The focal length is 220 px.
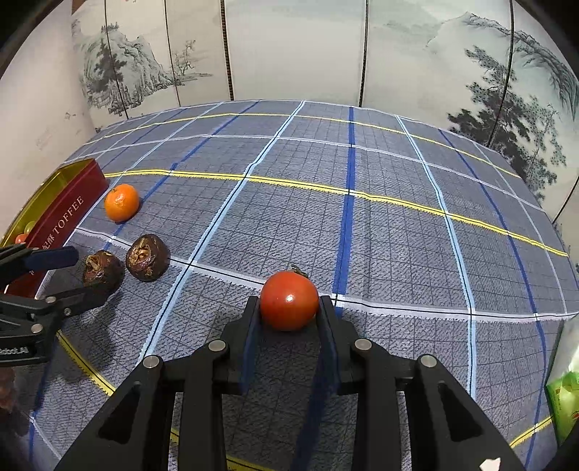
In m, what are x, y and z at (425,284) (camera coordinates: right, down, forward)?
(0.098, 0.027, 0.134)

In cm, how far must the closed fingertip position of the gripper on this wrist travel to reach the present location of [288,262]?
3.3

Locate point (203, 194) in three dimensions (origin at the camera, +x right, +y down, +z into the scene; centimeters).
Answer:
(-8.2, -5.0, 20.3)

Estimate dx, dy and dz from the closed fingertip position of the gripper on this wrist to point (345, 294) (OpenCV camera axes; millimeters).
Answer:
(35, -6, 4)

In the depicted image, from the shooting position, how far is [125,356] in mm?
104

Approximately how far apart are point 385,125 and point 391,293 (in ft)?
1.117

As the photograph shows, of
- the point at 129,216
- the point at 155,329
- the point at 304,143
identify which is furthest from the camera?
the point at 304,143

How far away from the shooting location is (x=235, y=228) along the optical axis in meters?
0.172

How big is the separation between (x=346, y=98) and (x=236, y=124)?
0.541 metres

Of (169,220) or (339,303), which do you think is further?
(169,220)

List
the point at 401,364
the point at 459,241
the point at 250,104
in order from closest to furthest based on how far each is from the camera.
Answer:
the point at 401,364 → the point at 459,241 → the point at 250,104

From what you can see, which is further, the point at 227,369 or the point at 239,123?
the point at 239,123

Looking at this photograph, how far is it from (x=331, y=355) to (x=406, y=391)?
0.034 metres

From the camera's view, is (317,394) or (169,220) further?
(169,220)

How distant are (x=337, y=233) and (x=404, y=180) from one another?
0.401 feet

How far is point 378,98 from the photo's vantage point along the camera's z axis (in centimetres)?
60.2

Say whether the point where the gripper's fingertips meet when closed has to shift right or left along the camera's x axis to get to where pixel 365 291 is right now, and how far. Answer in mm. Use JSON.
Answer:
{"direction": "right", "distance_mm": 49}

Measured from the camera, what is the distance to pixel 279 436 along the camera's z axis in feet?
0.267

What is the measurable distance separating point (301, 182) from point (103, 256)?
19.1cm

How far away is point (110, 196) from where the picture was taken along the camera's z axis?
6.56 inches

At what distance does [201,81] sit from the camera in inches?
29.80

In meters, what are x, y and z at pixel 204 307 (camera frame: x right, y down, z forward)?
(-0.052, 0.039, 0.130)

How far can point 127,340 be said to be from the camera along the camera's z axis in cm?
11.2

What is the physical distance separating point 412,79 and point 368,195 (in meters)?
0.665

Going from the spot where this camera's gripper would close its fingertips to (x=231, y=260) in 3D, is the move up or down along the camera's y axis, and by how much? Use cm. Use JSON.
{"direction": "up", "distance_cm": 2.6}

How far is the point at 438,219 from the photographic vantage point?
0.177 m

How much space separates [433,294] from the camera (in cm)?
12.8
